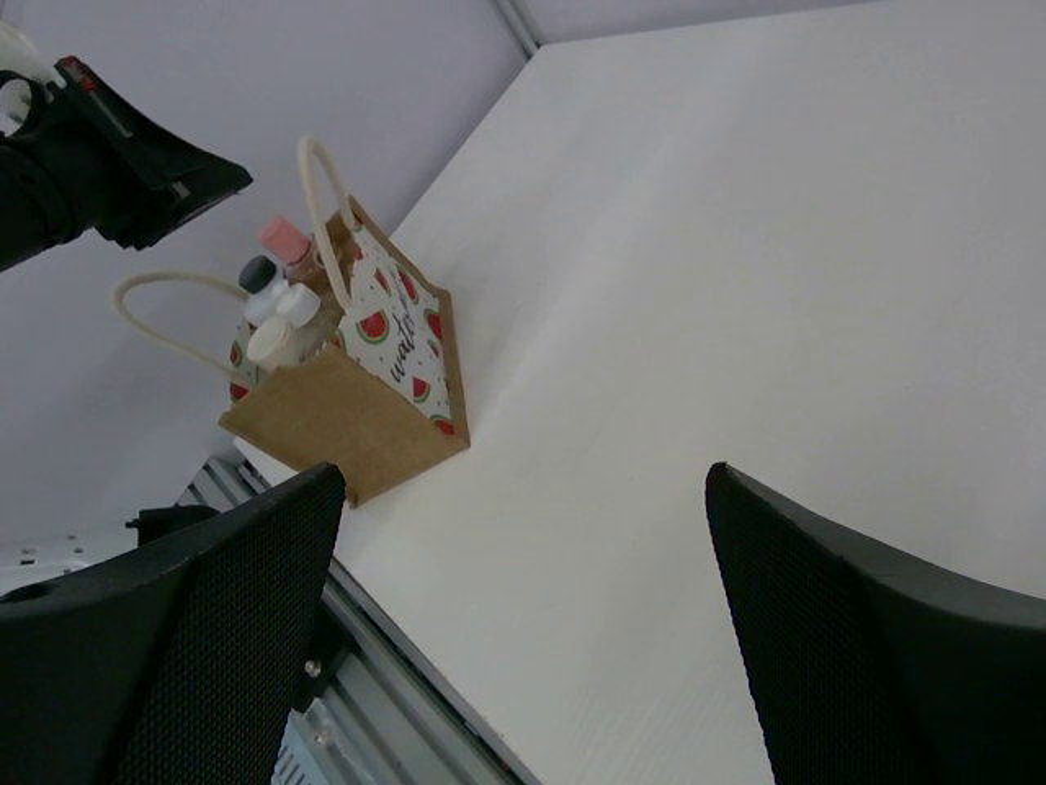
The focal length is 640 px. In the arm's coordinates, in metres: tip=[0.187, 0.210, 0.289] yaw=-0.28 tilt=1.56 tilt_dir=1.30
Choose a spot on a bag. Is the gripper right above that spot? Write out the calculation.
Bag: at (371, 408)
Spot straight below the gripper: (809, 706)
Error right in the picture ≈ -0.259 m
Error up in the picture ≈ 0.236 m
Picture right, in the arm's axes = (cos(yaw), sin(yaw)) = (cos(-0.28), sin(-0.28)) = (0.961, -0.276)
Picture up, in the arm's axes = (-sin(yaw), cos(yaw)) = (0.276, 0.961)
Move = error right · picture right + error up · picture up = -0.259 · (0.961, -0.276) + 0.236 · (0.276, 0.961) = (-0.184, 0.298) m
Target = tip + move = (0.187, 0.210) + (-0.184, 0.298) = (0.003, 0.508) m
Length of the move = √((-0.184)² + 0.298²) = 0.350 m
Lined up (within 0.02 m)? 0.350 ≥ 0.02, so no
